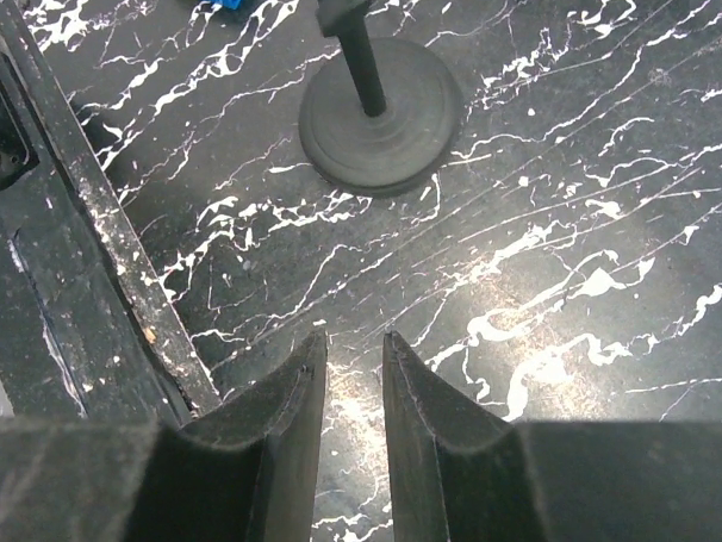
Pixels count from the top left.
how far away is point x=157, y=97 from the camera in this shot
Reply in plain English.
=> Somewhere near 0.380m.
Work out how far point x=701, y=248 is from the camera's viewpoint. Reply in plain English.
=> Its depth is about 0.282m.
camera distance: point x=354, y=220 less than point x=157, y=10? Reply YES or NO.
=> YES
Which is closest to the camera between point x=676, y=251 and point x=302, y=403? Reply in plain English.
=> Point x=302, y=403 is nearer the lens.
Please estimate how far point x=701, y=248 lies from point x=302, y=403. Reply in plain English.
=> ~0.294m
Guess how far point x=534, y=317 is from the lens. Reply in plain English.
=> It's roughly 0.295m from the lens.
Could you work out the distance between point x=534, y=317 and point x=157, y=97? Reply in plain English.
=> They're about 0.335m apart.
